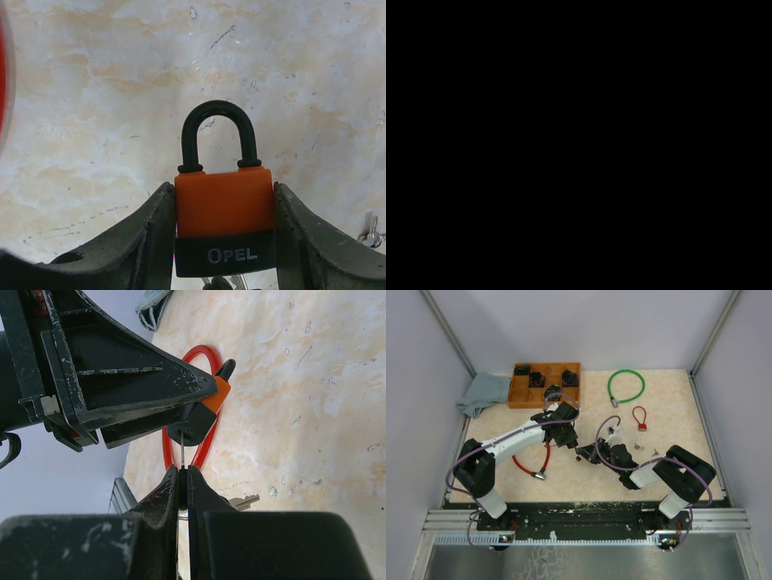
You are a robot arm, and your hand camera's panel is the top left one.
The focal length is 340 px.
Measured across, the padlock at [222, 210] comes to 1.6 inches.
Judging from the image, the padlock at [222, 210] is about 2.8 inches long.
